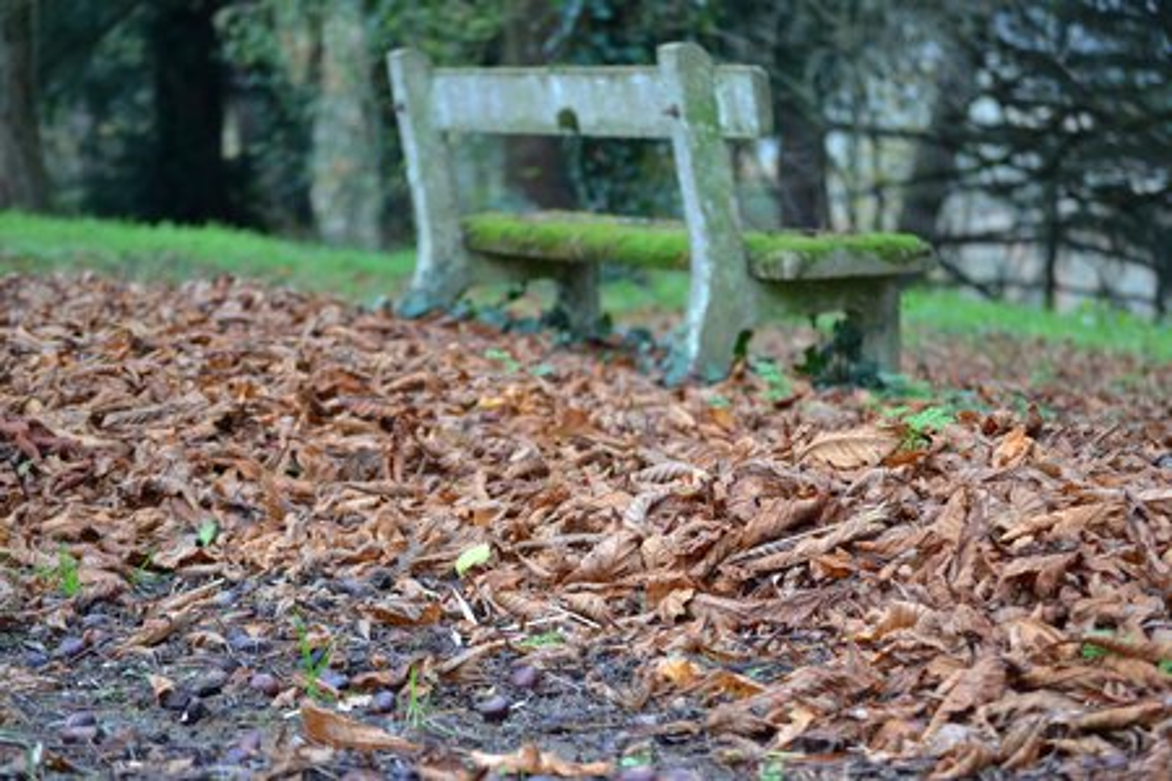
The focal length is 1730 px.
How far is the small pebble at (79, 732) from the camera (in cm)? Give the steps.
Endpoints: (59, 732), (99, 731)
True span ≈ 7.9 cm
Apparent span = √((99 − 59)² + (732 − 731)²) = 40 px
Depth = focal length × true span / apparent span = 1730 × 7.9 / 40 = 341.7 cm
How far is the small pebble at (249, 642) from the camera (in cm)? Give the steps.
Endpoints: (228, 635), (267, 650)
True span ≈ 9.5 cm
Apparent span = √((267 − 228)² + (650 − 635)²) = 42 px
Depth = focal length × true span / apparent span = 1730 × 9.5 / 42 = 391.3 cm
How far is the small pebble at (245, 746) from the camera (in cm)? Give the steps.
Endpoints: (258, 732), (228, 763)
True span ≈ 8.2 cm
Apparent span = √((258 − 228)² + (763 − 732)²) = 43 px
Depth = focal length × true span / apparent span = 1730 × 8.2 / 43 = 329.9 cm
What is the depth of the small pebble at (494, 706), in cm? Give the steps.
Endpoints: (477, 708), (511, 708)
True span ≈ 7.0 cm
Apparent span = 511 − 477 = 34 px
Depth = focal length × true span / apparent span = 1730 × 7.0 / 34 = 356.2 cm
